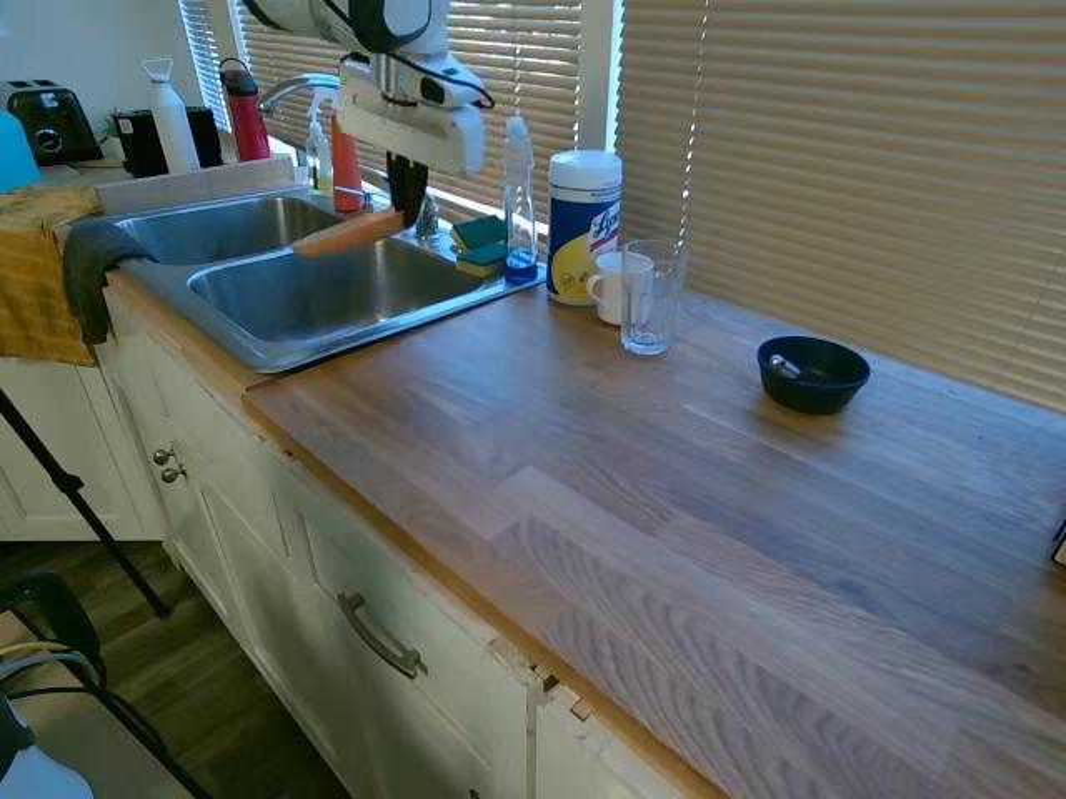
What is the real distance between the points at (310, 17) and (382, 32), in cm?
7.0
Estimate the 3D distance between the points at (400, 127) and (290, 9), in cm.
17.3
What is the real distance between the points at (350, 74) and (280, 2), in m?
0.150
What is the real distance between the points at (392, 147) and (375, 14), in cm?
20.2
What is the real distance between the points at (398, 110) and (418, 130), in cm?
3.4
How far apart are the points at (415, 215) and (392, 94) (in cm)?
15.4
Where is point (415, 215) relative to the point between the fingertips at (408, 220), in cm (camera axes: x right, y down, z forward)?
1.1, -0.4, -1.1
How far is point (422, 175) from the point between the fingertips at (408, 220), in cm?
7.1
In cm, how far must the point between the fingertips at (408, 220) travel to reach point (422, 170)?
7.8
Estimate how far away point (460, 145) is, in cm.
73.0
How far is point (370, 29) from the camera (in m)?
0.602
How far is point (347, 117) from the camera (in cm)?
80.0
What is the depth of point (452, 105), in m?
0.700
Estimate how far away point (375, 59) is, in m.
0.706
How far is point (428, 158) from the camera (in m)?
0.767
